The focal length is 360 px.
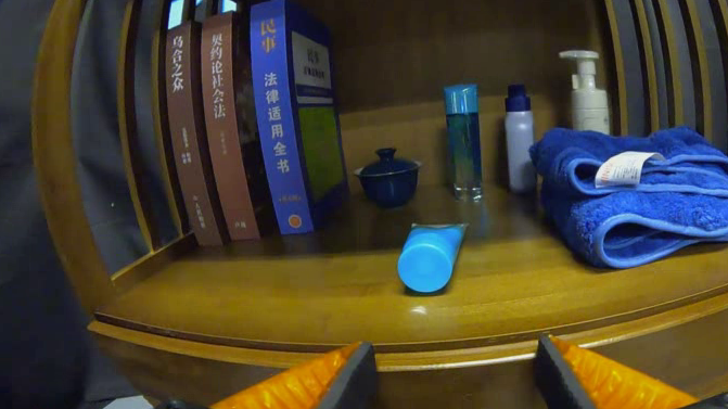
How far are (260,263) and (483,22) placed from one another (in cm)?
44.1

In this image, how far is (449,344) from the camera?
5.64 inches

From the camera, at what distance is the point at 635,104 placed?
356 mm

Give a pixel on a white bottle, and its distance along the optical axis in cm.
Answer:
[519,137], 36.1 cm

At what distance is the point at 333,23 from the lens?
0.453 m

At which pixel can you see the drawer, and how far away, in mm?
(457, 399), 130 mm

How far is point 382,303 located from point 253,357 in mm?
81

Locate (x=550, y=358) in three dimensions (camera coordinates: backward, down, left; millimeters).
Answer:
(-105, 66, -64)

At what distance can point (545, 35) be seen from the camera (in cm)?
40.1

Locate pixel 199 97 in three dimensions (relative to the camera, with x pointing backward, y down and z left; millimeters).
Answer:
(-317, -120, 173)

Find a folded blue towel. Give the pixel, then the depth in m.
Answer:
[652, 203], 0.154 m

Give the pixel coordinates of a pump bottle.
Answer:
(587,93)

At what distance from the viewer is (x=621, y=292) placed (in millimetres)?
141

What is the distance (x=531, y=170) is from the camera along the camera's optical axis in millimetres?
364

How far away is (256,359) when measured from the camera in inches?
6.07

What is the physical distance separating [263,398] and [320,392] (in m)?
0.020

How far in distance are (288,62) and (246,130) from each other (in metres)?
0.087

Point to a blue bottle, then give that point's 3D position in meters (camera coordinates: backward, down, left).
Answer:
(463,139), at (-0.378, -0.084, -0.109)

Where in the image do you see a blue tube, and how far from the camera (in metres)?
(431, 256), 0.187 metres

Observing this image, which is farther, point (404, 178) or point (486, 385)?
point (404, 178)

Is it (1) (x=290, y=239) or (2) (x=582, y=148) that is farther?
(1) (x=290, y=239)

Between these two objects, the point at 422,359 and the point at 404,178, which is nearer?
the point at 422,359

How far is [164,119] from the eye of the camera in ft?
1.032
